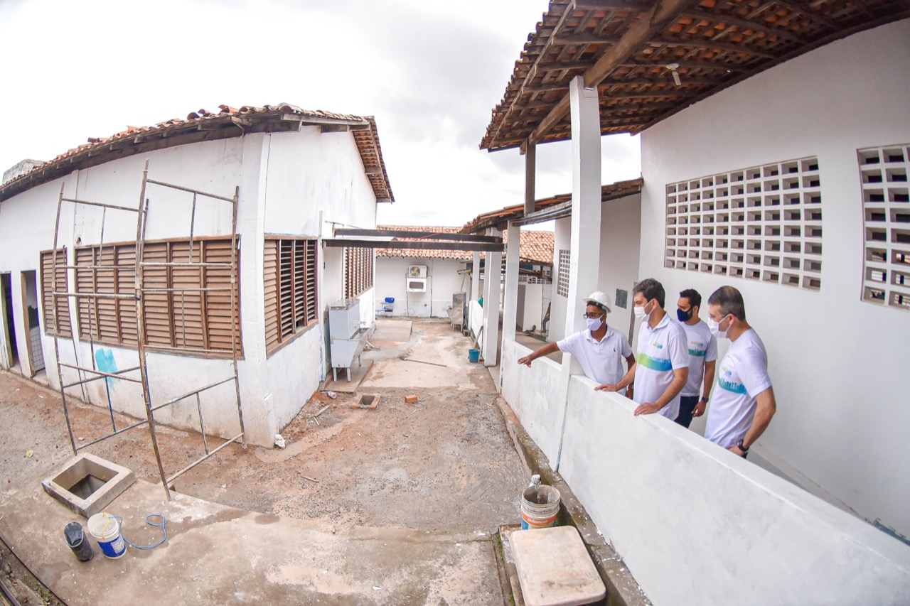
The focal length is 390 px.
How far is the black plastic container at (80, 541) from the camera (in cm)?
312.7
